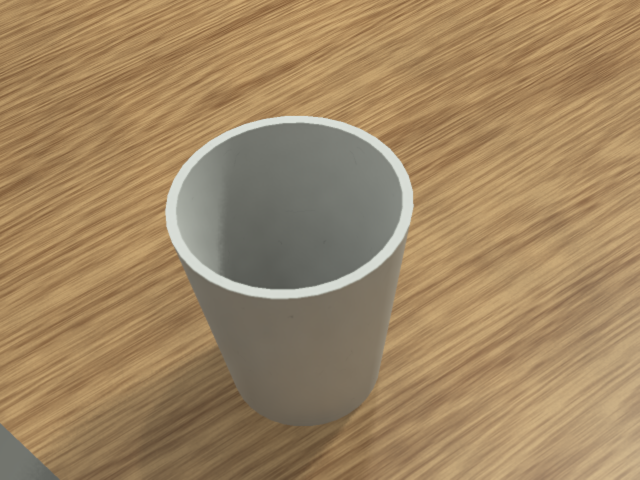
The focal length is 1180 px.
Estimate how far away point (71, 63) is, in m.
0.510
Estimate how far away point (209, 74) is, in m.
0.500
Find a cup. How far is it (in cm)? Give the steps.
Pixel: (294, 236)
Endpoints: (248, 404), (308, 116)
Size in pixels = √((308 − 248)² + (404 − 116)²) = 294 px
Actual size ≈ 9.6 cm
Distance from the camera = focal length × actual size / size in pixels = 1180 × 9.6 / 294 = 38.5 cm
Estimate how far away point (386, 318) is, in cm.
35.8
